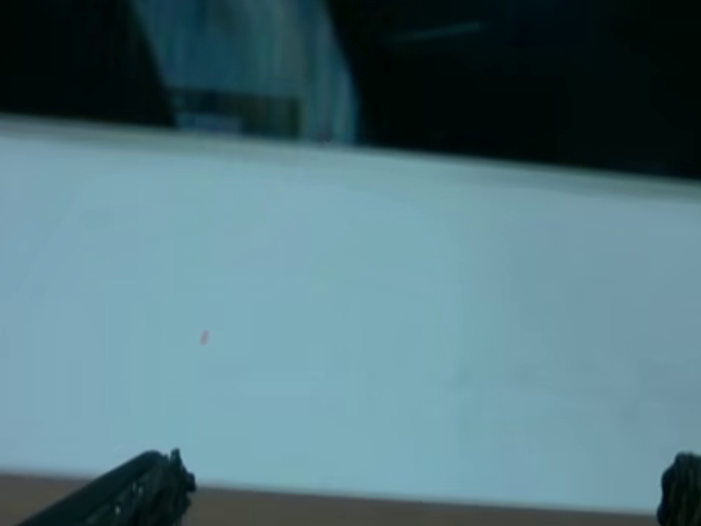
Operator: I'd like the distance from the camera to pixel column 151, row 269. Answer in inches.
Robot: 25.3 inches
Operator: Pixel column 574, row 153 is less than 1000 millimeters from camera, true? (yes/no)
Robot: yes
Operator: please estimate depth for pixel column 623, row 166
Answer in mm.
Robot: 592 millimeters
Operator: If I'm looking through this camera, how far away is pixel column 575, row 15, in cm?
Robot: 57.9 centimeters
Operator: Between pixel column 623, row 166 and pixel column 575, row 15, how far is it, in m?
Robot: 0.165 meters
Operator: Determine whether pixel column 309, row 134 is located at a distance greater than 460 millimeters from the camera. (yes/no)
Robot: yes
